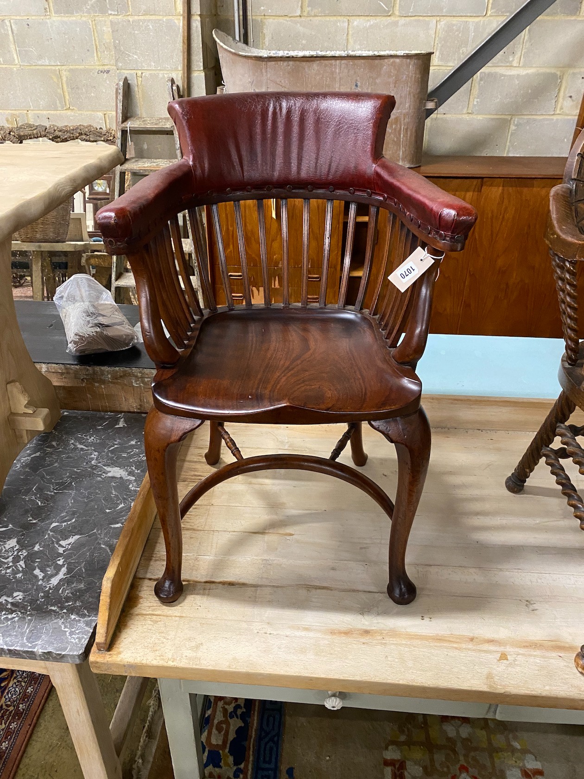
[request] If I drew a straight line from point (312, 586) to the teak sideboard at (466, 275), how long would it be? Answer in centimetres. No need to be exact.
[reply] 166
[request] Point (312, 586) or the teak sideboard at (466, 275), farther from camera?
[reply] teak sideboard at (466, 275)
[request] Estimate the distance that separates point (464, 360) and the auction lot tag at (411, 269). Answer in centimetres. No need to be exact.
[reply] 94
[request] How far is point (318, 408) from point (1, 357)? Answer in centimetres. No need to be exact.
[reply] 77
